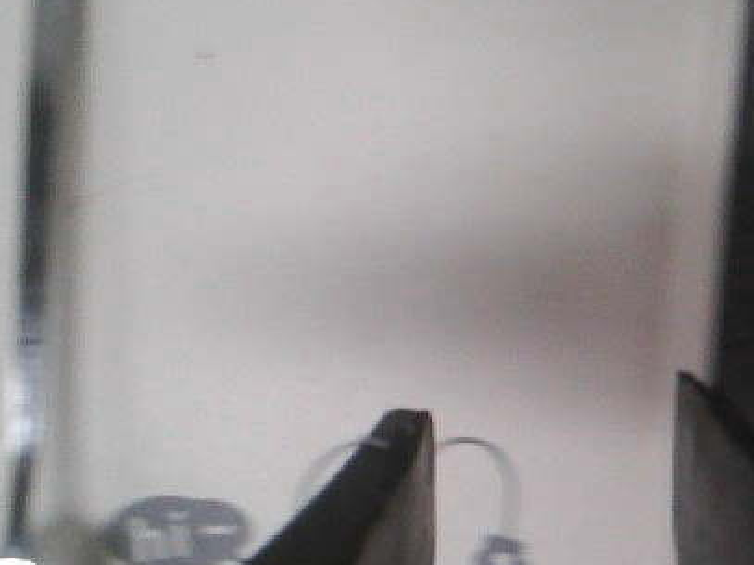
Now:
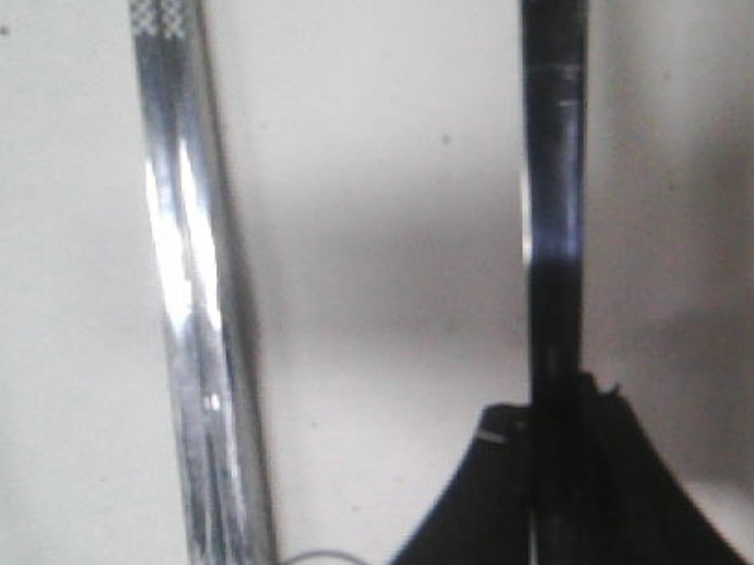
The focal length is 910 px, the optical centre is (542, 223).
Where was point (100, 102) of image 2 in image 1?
[245, 106]
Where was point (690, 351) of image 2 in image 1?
[635, 290]
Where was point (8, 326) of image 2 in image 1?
[147, 265]
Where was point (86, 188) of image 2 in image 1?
[224, 164]
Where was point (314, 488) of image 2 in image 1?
[362, 394]
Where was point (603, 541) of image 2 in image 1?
on the gripper
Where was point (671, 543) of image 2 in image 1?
on the gripper
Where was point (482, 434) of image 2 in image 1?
on the gripper
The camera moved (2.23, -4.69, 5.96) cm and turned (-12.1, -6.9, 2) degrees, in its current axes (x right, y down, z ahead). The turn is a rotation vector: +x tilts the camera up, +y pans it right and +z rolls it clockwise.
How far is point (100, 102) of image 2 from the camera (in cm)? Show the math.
Match in image 1: (245, 106)
Lens distortion: small
Corrected for the turn = (245, 106) rotated by (12.1, 6.9, -2) degrees = (344, -82)
Parallax in x = 344 - 100 = 244 px
Pixels from centre = 344 - 542 = -198 px
Depth = (focal length * move right - pixels from centre * move ahead) / parallax = (910 * 2.23 - (-198) * 5.96) / 244 = (2029.3 - (-1180.08)) / 244 = 3209.38 / 244 = 13.2 cm
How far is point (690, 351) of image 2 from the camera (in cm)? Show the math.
Match in image 1: (635, 290)
Lens distortion: small
Corrected for the turn = (635, 290) rotated by (12.1, 6.9, -2) degrees = (748, 91)
Parallax in y = 91 - 351 = -260 px
Pixels from centre = 91 - 223 = -132 px
Depth = (focal length * move down - pixels from centre * move ahead) / parallax = (910 * (-4.69) - (-132) * 5.96) / (-260) = (-4267.9 - (-786.72)) / (-260) = -3481.18 / (-260) = 13.4 cm
